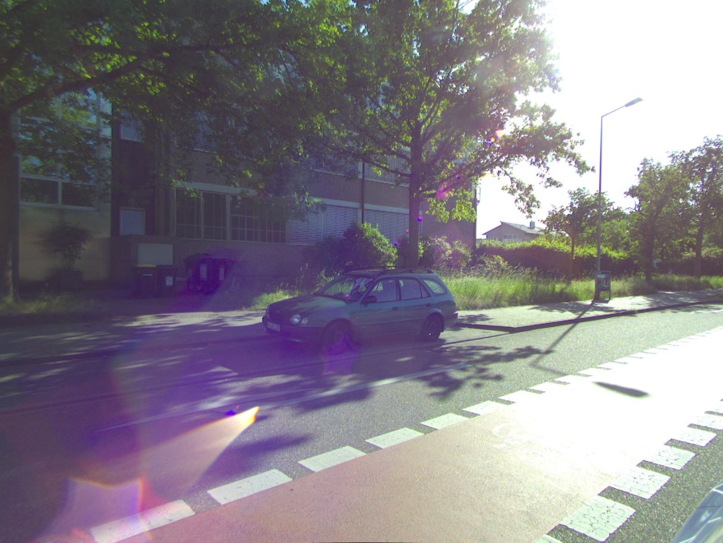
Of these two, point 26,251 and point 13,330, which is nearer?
point 13,330

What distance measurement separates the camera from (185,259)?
59.0ft

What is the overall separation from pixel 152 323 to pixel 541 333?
8.68m

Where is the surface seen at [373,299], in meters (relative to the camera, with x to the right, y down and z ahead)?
(0.27, 0.56, 9.44)

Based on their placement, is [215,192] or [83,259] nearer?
[83,259]

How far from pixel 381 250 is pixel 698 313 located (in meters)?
11.2

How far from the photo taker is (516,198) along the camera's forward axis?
62.1 ft

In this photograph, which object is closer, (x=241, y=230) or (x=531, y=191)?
(x=531, y=191)

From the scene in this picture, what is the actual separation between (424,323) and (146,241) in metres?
10.5

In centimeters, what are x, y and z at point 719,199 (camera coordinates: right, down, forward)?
(2864, -551, 3543)

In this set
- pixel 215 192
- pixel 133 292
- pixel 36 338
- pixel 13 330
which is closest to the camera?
pixel 36 338

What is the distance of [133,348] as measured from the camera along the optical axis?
290 inches

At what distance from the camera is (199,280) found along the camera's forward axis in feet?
56.8

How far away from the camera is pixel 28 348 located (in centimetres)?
700

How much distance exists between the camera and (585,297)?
19452 mm

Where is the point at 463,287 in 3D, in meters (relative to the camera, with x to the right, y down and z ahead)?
(3.74, 0.57, 16.26)

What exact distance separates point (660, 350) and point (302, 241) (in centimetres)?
1732

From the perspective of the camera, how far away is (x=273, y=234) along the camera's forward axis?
22.0m

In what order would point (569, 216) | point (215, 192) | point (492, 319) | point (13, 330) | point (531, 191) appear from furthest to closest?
point (569, 216)
point (215, 192)
point (531, 191)
point (492, 319)
point (13, 330)

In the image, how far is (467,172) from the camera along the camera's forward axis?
1654 centimetres

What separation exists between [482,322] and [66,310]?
9.29m

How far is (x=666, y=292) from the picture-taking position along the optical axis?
24.3m

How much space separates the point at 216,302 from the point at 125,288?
12.5ft
